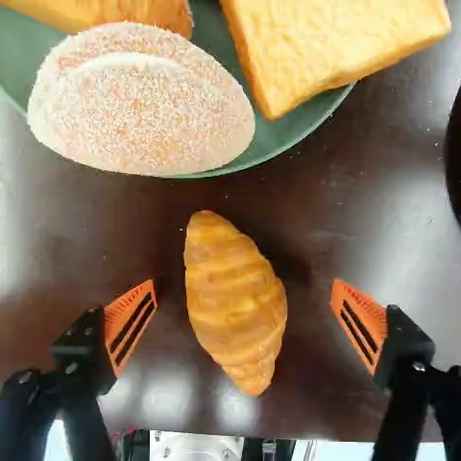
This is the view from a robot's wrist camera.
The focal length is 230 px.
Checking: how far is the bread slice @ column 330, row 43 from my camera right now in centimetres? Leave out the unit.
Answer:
11.7
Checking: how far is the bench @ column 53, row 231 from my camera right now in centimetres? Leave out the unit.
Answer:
16.3
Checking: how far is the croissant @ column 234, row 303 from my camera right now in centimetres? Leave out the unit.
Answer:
14.1
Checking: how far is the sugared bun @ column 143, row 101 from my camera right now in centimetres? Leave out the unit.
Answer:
9.3
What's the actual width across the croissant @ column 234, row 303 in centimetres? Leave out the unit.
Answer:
6.9
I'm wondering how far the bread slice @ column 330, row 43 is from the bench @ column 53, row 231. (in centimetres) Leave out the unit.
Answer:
21.1
